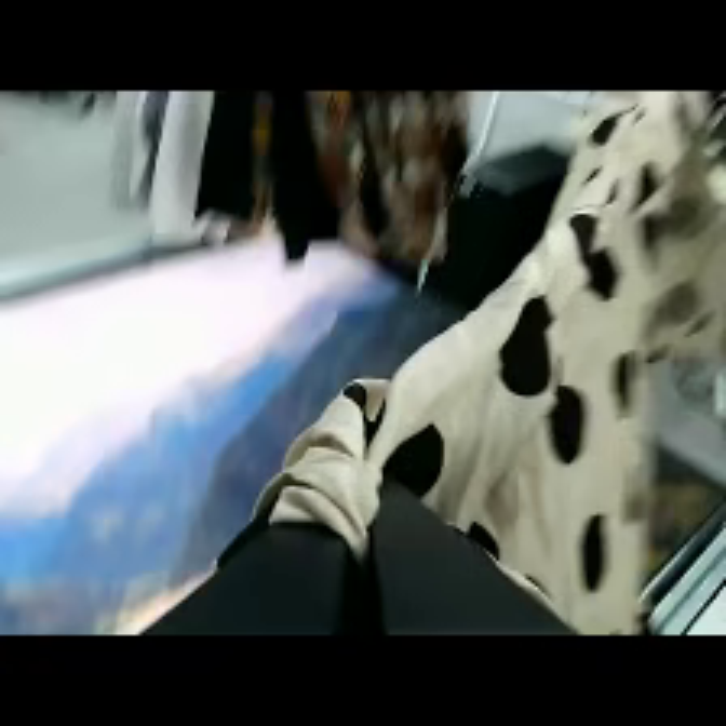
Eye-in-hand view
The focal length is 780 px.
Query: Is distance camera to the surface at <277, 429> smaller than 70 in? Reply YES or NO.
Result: YES.
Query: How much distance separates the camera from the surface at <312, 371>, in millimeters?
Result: 1139 mm.
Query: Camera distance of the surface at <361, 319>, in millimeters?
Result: 1272 mm.
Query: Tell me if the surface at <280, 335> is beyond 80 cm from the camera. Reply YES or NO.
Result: YES.
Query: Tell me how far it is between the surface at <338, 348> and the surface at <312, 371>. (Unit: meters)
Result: 0.078 m.
